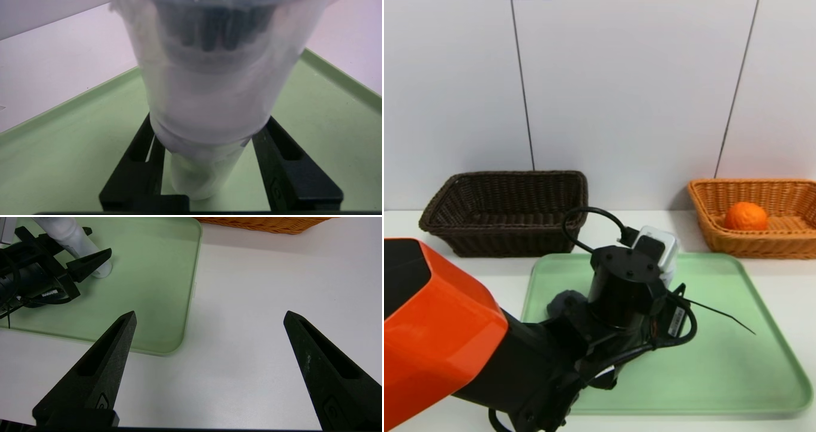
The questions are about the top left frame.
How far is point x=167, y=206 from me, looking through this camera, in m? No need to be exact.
around 0.07 metres
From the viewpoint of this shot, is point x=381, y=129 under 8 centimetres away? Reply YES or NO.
NO
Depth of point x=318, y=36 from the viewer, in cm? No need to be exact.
around 25 centimetres
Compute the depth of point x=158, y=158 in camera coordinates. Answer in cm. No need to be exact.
around 10 centimetres
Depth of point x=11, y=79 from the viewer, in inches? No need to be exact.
around 9 inches
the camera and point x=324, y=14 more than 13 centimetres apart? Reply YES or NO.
YES
